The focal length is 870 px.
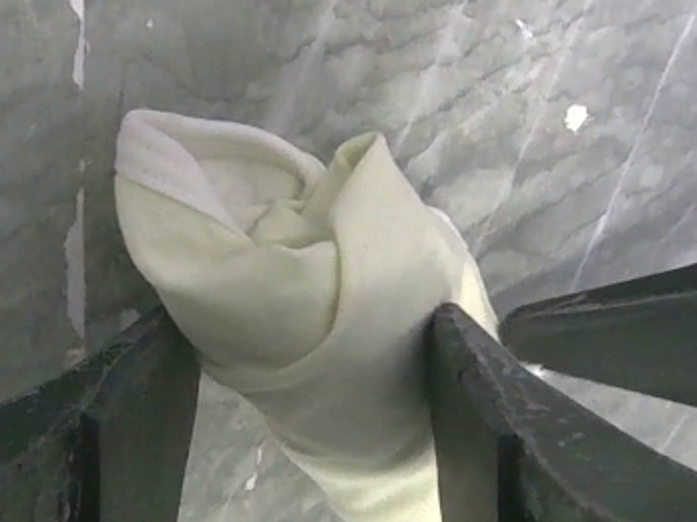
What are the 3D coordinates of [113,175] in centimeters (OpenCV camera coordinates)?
(-3.7, -1.3, 13.5)

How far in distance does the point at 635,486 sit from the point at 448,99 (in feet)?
0.366

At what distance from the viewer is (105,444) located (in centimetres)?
9.3

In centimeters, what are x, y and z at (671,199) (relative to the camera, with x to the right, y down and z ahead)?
(8.9, -1.7, 23.6)

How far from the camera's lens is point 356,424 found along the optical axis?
0.140 m

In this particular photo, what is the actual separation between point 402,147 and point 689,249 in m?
0.123

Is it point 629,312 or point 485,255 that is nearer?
point 629,312

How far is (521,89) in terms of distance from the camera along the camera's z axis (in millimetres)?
184

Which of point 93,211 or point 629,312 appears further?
point 629,312

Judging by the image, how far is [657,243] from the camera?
240 mm

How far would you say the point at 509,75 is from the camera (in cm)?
18.0

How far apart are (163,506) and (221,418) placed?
43mm

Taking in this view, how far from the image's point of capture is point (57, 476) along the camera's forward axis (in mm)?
80

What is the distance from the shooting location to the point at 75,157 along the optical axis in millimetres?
130

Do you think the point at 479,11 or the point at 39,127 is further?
the point at 479,11

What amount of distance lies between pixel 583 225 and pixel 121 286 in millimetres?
121

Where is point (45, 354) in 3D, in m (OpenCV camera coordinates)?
(-0.049, 0.015, 0.140)

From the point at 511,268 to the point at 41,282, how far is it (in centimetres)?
11.1

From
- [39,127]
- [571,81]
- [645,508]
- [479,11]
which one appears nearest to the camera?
[645,508]

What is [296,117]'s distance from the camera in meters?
0.152

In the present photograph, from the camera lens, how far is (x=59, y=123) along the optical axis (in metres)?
0.127

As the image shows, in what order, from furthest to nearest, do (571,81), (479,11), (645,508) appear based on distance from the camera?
(571,81) > (479,11) > (645,508)

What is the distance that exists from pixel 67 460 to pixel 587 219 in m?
0.161
